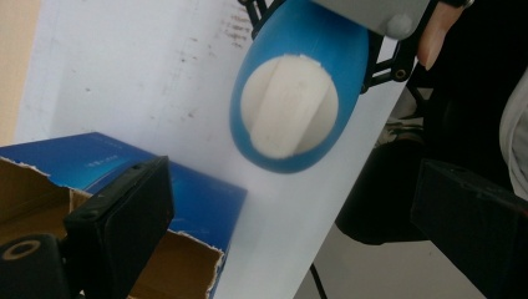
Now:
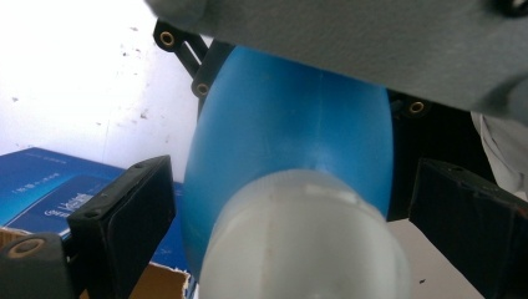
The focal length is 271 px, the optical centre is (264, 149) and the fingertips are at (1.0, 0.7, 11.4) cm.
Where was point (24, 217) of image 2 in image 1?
[95, 186]
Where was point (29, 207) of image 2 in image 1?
[98, 179]
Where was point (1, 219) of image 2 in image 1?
[79, 186]
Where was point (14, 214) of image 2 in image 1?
[87, 184]
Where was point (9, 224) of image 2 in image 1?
[86, 190]
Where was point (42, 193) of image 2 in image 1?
[106, 170]
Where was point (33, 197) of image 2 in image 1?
[99, 172]
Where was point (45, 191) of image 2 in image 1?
[108, 168]
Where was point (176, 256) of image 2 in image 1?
[212, 237]
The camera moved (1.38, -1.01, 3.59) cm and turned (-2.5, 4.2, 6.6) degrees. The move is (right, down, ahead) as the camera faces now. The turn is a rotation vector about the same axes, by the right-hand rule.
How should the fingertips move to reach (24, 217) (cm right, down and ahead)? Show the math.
Same point in image 1: (95, 186)
Lens distortion: small
Corrected for the turn = (95, 186) rotated by (2.5, -4.2, -6.6) degrees = (72, 197)
Disparity in x = 72 − 24 = 48 px
Pixels from centre = 72 − 264 = -192 px
Depth = (focal length × move right − pixels from centre × move ahead) / disparity = (271 × 1.38 − (-192) × 3.59) / 48 = (373.98 − (-689.28)) / 48 = 1063.26 / 48 = 22.2 cm
Right of the camera ≈ -19.9 cm
Down from the camera ≈ 5.6 cm
Offset = (right, down, depth) − fingertips = (-19.9, 5.6, 22.2) − (1.0, 0.7, 11.4) = (-20.9, 4.9, 10.8) cm
Between the fingers? no
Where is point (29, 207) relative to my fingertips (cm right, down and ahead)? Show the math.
Same point in image 1: (98, 179)
Lens distortion: small
Corrected for the turn = (98, 179) rotated by (2.5, -4.2, -6.6) degrees = (75, 189)
Disparity in x = 75 − 29 = 46 px
Pixels from centre = 75 − 264 = -189 px
Depth = (focal length × move right − pixels from centre × move ahead) / disparity = (271 × 1.38 − (-189) × 3.59) / 46 = (373.98 − (-678.51)) / 46 = 1052.49 / 46 = 22.9 cm
Right of the camera ≈ -20.1 cm
Down from the camera ≈ 4.9 cm
Offset = (right, down, depth) − fingertips = (-20.1, 4.9, 22.9) − (1.0, 0.7, 11.4) = (-21.1, 4.2, 11.5) cm
Between the fingers? no
